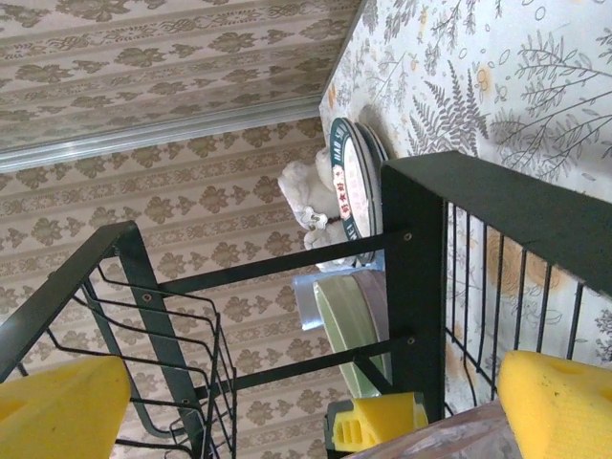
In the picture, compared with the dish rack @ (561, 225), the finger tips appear lower.
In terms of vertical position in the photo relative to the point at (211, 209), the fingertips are further down.
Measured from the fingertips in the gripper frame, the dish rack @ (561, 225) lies 0.094 m right, 0.015 m up and 0.056 m forward.
